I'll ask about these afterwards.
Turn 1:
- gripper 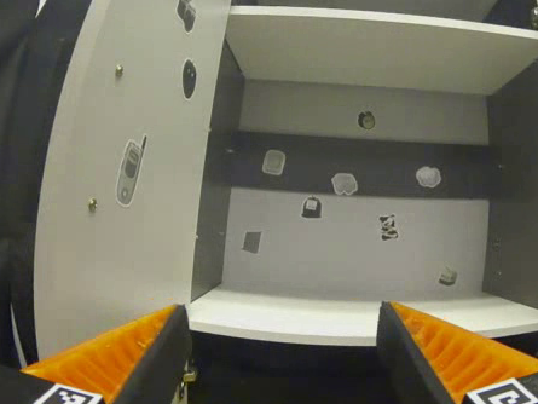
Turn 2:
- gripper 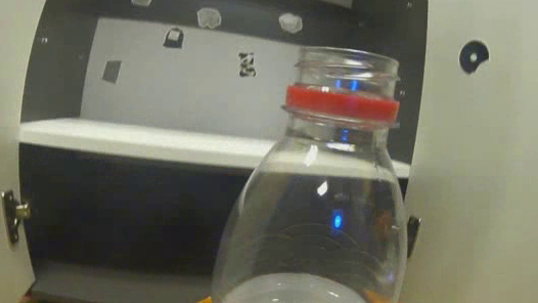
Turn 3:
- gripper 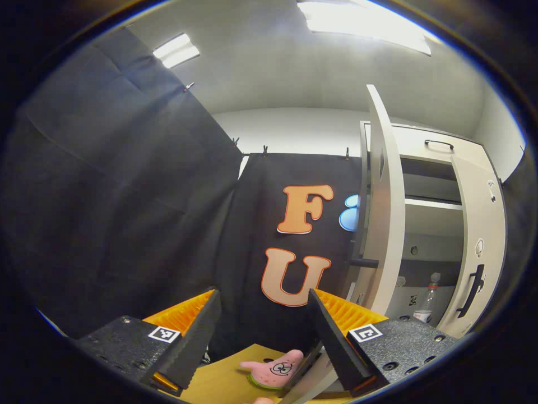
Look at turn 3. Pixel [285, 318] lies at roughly 723 mm from the camera.
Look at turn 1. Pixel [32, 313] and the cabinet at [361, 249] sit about 864 mm from each other.
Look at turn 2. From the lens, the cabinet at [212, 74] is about 578 mm away.
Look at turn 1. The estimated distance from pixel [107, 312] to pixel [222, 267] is 460 mm.
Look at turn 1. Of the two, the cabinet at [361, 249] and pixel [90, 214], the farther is the cabinet at [361, 249].
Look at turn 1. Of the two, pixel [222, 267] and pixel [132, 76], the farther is pixel [222, 267].
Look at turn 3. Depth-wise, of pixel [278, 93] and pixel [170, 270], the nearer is pixel [170, 270].
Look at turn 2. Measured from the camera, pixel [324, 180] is 83 mm away.
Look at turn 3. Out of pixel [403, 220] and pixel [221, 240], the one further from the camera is pixel [221, 240].
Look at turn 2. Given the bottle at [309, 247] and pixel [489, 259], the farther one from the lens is pixel [489, 259].
